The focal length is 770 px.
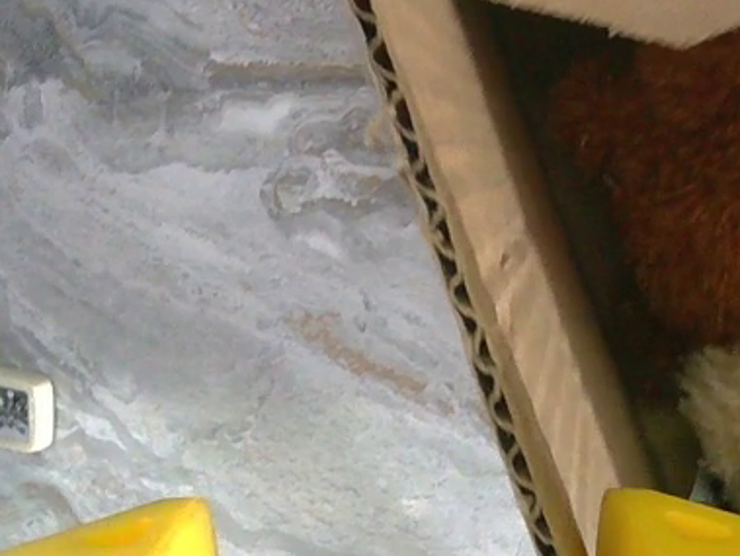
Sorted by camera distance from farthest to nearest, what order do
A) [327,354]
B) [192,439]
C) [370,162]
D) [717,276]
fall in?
[192,439]
[327,354]
[370,162]
[717,276]

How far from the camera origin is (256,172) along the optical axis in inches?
13.63

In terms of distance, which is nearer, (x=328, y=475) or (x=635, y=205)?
(x=635, y=205)

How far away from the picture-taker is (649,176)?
21.2 cm

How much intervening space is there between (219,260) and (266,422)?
79mm

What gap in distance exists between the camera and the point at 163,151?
36.0 centimetres

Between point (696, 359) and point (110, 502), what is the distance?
0.31 metres

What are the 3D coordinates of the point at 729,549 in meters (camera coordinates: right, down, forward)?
(0.034, 0.026, 0.072)

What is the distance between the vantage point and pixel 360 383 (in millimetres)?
347

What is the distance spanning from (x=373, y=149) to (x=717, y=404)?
17.6 cm

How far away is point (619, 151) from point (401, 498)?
0.20 metres

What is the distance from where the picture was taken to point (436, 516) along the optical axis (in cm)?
34.5

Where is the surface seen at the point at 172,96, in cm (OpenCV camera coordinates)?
(-9.1, -8.4, 35.4)

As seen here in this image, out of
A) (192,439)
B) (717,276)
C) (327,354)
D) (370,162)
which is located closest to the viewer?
(717,276)

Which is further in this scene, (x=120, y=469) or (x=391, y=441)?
(x=120, y=469)

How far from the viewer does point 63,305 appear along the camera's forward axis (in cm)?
39.4

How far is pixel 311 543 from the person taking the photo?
0.37 metres

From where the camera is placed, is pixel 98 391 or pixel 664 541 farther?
pixel 98 391

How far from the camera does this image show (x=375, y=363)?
0.34m

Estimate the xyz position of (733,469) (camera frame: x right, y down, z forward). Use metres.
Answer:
(0.096, 0.050, 0.201)

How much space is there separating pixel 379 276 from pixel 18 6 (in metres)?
0.22

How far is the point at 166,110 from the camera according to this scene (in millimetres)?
356

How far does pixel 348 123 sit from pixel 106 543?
266 mm
